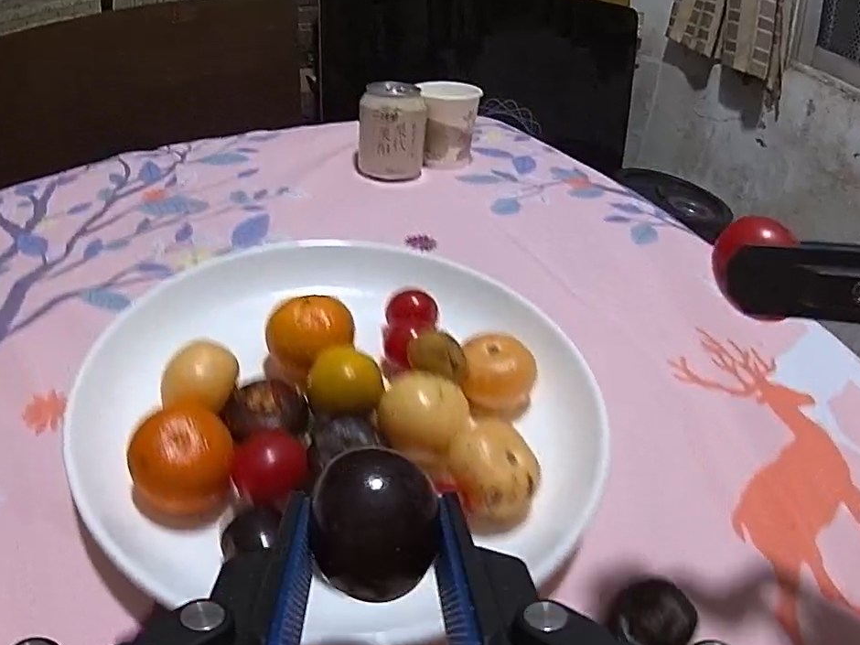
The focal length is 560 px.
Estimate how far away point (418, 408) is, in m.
0.242
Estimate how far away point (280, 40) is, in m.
1.166
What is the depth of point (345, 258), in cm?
35.5
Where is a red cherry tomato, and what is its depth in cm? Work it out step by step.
Pixel: (270, 461)
Edge pixels: (237, 489), (299, 441)
Apparent size = √((299 - 237)² + (489 - 441)²) = 78 px
Physical size ≈ 3.2 cm
Depth = focal length × physical size / apparent size = 560 × 3.2 / 78 = 23.0 cm
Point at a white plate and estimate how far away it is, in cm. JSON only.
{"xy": [224, 300], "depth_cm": 32.9}
